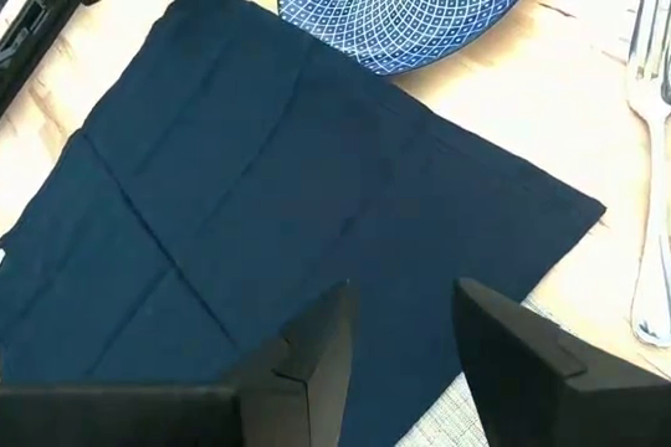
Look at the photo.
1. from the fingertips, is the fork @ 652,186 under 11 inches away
yes
